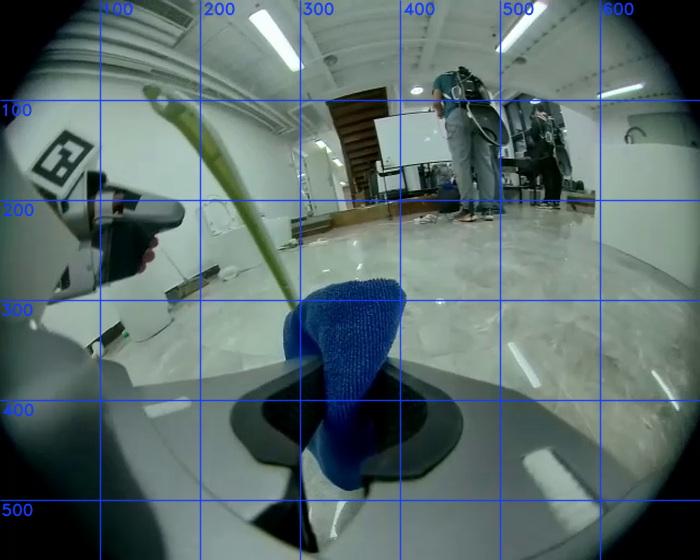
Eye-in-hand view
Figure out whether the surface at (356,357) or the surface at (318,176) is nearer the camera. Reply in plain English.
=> Weighing the surface at (318,176) against the surface at (356,357) for camera distance, the nearer is the surface at (356,357).
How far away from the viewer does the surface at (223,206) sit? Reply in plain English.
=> The camera sees the surface at (223,206) at a depth of 1.4 m.
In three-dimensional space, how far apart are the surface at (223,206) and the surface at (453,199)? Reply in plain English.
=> The 3D distance between the surface at (223,206) and the surface at (453,199) comes to 2.9 m.
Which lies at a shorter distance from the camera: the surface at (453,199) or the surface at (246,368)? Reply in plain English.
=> Comparing how far the surface at (453,199) and the surface at (246,368) are from the camera, the nearer is the surface at (246,368).
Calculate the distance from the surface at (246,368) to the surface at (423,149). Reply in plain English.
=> A string stretched from the surface at (246,368) to the surface at (423,149) would measure 3.1 m.
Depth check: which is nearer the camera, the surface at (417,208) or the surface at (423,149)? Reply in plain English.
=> In this photo, of the surface at (417,208) and the surface at (423,149), the one closer to the camera is the surface at (423,149).
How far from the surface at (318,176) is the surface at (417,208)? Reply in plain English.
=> The surface at (417,208) and the surface at (318,176) sit about 3.2 m from each other.
